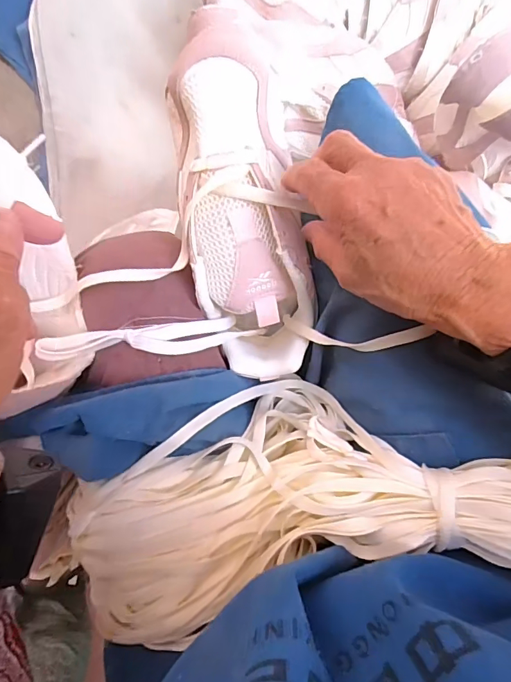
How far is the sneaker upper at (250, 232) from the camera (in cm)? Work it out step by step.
Edge pixels: (216, 45), (263, 379)
Actual span ~ 24.4 cm
Span in the image = sqrt((263 - 216)**2 + (379 - 45)**2) = 337 px
Focal length ~ 450 px
Distance = focal length * actual span / span in the image = 450 * 24.4 / 337 = 32.6 cm
